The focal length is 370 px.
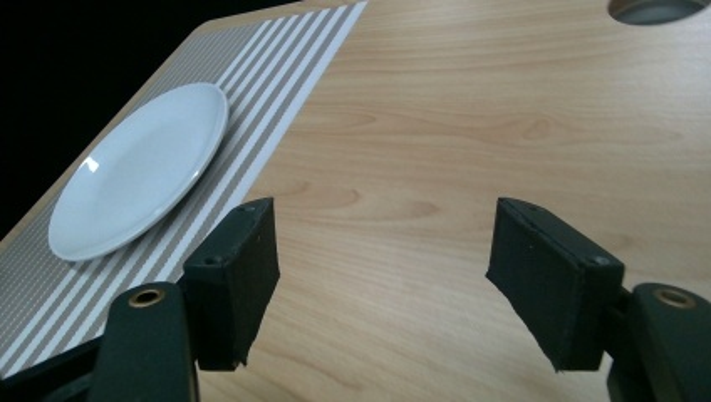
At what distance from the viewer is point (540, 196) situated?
17.2 cm

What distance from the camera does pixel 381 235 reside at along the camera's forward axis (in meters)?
0.198

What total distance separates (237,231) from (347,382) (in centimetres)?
11.2

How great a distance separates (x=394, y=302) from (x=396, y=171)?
80 mm

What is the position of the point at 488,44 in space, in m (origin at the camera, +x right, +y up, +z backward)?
(0.092, 0.107, -0.249)

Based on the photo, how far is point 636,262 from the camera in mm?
141

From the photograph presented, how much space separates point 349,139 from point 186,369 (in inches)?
8.43

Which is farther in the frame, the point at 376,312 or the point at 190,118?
the point at 190,118

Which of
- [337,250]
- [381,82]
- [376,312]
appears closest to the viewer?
[376,312]

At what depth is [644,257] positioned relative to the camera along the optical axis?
0.141 metres

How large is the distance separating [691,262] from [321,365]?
15.5cm

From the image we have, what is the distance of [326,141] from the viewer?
0.866 ft

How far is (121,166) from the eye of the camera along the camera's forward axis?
38.0 centimetres

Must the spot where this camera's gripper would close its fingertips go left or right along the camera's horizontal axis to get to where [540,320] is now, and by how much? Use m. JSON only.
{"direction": "right", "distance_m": 0.032}

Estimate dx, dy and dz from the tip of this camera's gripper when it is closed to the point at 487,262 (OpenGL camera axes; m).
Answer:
(0.051, -0.022, -0.054)

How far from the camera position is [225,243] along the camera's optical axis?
0.251 ft

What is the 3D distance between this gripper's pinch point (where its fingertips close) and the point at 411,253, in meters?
0.078

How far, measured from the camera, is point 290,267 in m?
0.212

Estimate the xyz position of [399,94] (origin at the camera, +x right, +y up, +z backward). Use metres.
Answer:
(0.032, 0.075, -0.259)

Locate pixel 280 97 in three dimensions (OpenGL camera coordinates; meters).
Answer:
(-0.066, 0.091, -0.324)

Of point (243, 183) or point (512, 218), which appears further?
point (243, 183)

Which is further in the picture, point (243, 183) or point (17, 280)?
point (17, 280)

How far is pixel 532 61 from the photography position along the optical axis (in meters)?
0.224

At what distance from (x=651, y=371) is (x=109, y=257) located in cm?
34.5

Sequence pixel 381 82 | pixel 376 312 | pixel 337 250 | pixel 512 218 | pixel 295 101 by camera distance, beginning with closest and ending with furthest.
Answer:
pixel 512 218, pixel 376 312, pixel 337 250, pixel 381 82, pixel 295 101

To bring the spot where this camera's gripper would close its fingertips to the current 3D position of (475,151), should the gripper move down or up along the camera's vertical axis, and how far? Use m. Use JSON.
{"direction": "up", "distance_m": 0.034}

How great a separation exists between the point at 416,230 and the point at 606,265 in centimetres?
12.7
